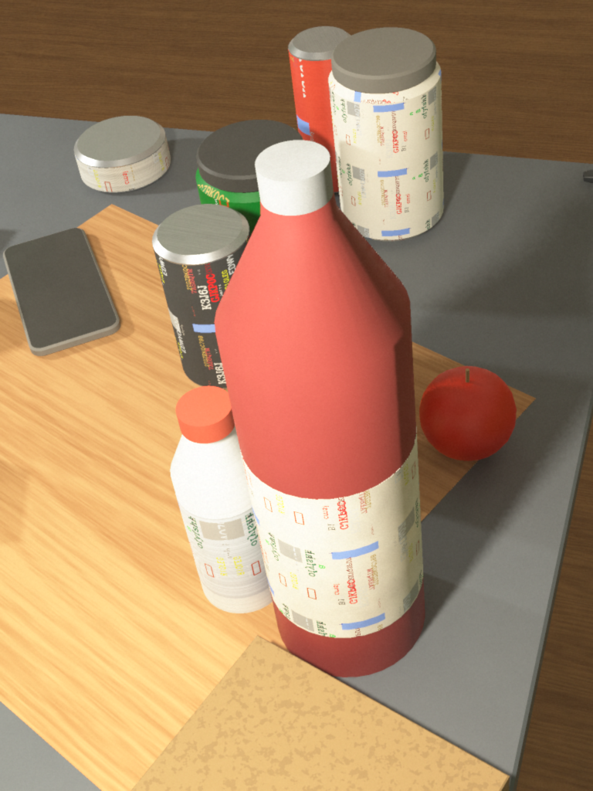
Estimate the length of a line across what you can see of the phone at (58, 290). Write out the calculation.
Actual span ≈ 7.1 cm
Endpoints: (17, 304), (102, 277)
Span in pixels = √((102 - 17)² + (304 - 277)²) = 89 px
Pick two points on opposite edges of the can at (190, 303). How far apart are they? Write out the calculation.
Actual span ≈ 11.8 cm
Endpoints: (181, 363), (206, 204)
Span in pixels = √((206 - 181)² + (363 - 204)²) = 161 px
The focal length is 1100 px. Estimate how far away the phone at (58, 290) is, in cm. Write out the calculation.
Distance = focal length · actual span / span in pixels = 1100 · 7.1 / 89 = 87.8 cm
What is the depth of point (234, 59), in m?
2.739
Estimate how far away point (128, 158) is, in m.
0.982
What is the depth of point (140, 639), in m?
0.656
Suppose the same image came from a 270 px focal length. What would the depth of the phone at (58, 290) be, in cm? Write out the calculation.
Distance = focal length · actual span / span in pixels = 270 · 7.1 / 89 = 21.5 cm
